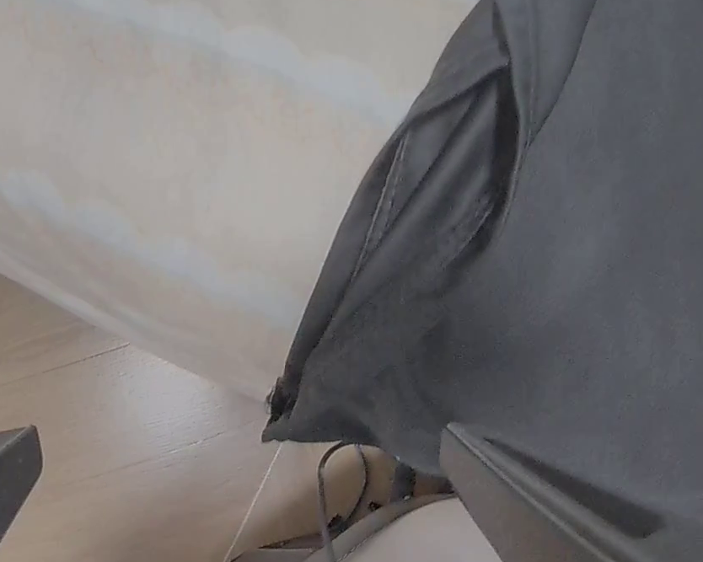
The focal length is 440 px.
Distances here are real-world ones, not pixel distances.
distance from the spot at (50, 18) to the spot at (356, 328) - 15 cm
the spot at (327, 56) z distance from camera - 14 cm
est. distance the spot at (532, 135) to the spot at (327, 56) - 8 cm
